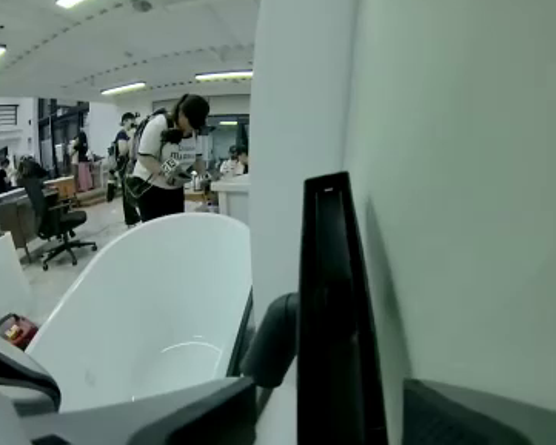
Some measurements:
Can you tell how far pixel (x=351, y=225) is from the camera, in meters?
Roughly 0.147 m from the viewpoint.
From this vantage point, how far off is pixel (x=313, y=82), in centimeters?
It's 36.6 cm away.
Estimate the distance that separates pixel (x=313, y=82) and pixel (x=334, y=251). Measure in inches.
About 13.3 in.
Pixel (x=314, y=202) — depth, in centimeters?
Somewhere near 17.3 cm.
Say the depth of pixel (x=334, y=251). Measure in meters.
0.142 m or so.
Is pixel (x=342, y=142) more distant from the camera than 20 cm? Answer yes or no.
Yes
